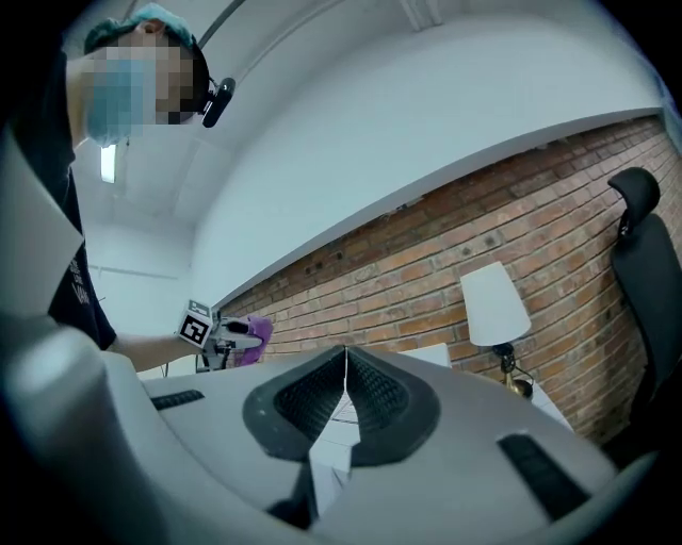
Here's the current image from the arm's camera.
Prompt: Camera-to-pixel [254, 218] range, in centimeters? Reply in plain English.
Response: I'd estimate 89.7 cm.

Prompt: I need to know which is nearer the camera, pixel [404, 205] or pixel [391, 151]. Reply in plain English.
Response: That's pixel [391, 151].

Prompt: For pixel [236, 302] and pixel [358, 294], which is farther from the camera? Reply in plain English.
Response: Pixel [236, 302] is further away.

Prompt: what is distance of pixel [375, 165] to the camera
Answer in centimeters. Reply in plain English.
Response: Estimated at 49.5 cm.

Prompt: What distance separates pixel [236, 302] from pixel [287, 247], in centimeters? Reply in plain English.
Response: approx 92.7 cm

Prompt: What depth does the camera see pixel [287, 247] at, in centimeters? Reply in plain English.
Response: I'd estimate 67.9 cm.

